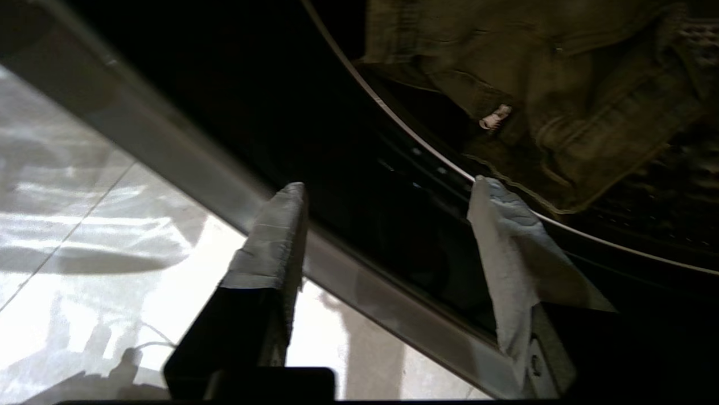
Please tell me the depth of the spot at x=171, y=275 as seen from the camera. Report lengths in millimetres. That's 589 millimetres.
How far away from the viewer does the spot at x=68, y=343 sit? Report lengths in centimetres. Looks like 55.8 centimetres.
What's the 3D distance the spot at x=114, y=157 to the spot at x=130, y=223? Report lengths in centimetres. It comes to 11.3 centimetres.
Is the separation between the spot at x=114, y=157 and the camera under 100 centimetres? yes
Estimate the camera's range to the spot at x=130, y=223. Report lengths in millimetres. It's roughly 593 millimetres from the lens.
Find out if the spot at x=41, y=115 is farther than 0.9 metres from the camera no
